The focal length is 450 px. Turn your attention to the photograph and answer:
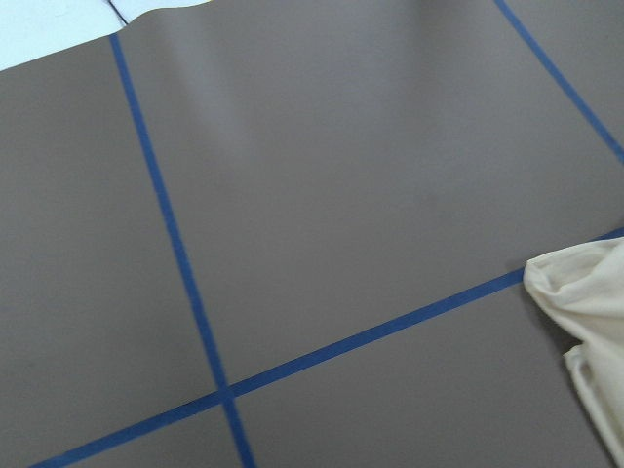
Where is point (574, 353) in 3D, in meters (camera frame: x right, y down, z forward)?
(0.196, 0.087, 0.339)

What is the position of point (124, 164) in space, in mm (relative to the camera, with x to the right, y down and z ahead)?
(-179, -69, 432)

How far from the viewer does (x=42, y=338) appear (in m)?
0.38

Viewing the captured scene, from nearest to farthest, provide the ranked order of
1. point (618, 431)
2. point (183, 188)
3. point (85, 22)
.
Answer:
1. point (618, 431)
2. point (183, 188)
3. point (85, 22)

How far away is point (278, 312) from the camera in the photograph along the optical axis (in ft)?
1.22

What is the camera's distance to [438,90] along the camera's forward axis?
0.44 m

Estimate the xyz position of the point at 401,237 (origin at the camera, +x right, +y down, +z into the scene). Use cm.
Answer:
(7.6, 0.1, 38.7)

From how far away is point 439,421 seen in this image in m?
0.33

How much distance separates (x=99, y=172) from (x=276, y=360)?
247 millimetres

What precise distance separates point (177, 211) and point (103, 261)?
0.08 meters

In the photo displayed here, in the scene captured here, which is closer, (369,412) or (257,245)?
(369,412)

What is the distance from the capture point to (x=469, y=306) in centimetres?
36.2

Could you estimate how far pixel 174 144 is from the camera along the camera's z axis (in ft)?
1.43

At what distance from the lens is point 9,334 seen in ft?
1.24

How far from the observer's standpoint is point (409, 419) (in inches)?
13.17

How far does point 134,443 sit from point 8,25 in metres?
0.64

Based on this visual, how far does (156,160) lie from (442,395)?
325 mm

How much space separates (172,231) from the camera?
0.40 m

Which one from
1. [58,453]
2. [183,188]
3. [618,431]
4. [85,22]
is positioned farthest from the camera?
[85,22]

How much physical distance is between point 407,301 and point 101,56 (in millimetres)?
406

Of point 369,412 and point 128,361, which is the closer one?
point 369,412

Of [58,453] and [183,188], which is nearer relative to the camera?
[58,453]

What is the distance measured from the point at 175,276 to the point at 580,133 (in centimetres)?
38.6
